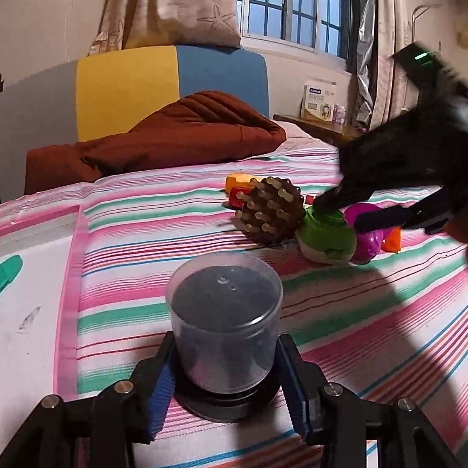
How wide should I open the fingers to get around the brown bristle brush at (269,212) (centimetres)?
6
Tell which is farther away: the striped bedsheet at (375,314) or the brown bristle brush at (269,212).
brown bristle brush
